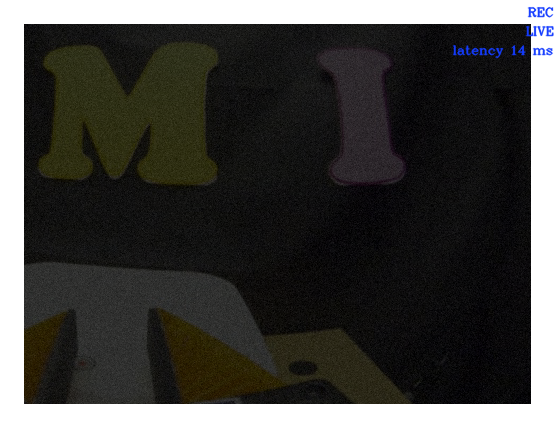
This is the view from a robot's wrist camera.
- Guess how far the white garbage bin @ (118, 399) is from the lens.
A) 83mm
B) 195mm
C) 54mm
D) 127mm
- D
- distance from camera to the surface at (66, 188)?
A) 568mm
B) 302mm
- A
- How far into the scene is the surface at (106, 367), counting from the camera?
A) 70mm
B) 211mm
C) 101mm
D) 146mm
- D
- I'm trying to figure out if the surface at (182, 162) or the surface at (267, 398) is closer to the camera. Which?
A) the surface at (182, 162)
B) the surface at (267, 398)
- B
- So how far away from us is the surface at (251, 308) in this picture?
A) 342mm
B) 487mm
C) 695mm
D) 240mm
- C
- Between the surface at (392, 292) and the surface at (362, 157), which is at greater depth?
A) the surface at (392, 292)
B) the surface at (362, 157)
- A
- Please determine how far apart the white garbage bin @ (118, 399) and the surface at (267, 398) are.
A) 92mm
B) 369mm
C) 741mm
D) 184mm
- A
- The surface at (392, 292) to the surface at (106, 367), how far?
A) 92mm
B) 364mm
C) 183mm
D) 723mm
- D
